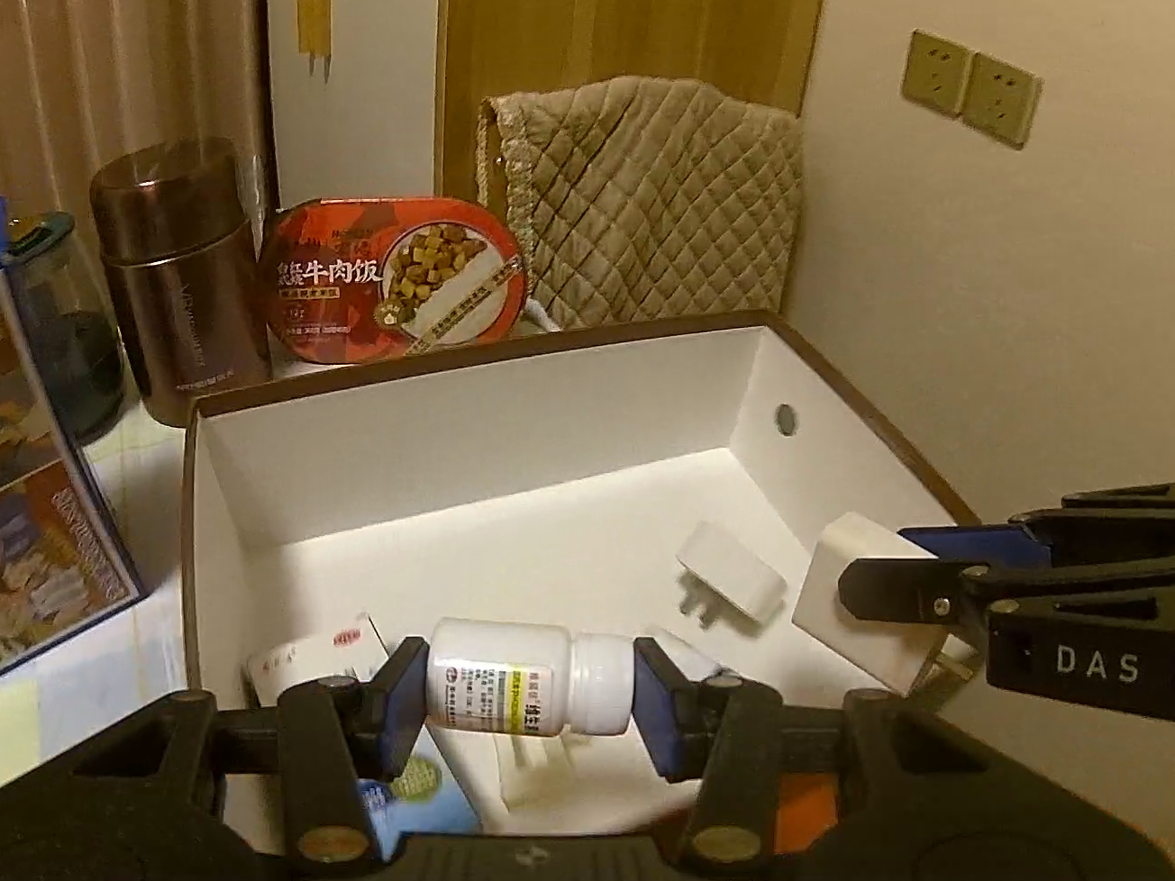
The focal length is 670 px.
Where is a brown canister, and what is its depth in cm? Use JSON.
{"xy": [176, 276], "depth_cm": 38.5}
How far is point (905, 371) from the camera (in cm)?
75.6
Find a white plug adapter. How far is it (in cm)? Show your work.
Location: (730, 583)
Opposite edges: (679, 550), (765, 622)
Size in pixels = sqrt((765 - 679)^2 + (622 - 550)^2) = 112 px
Physical size ≈ 6.0 cm
Distance from the camera = focal length * physical size / size in pixels = 670 * 6.0 / 112 = 35.9 cm
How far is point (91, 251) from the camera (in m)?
0.387
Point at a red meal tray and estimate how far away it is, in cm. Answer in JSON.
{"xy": [393, 276], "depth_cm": 48.3}
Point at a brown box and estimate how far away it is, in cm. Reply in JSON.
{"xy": [839, 394], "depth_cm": 35.3}
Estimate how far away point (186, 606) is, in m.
0.218
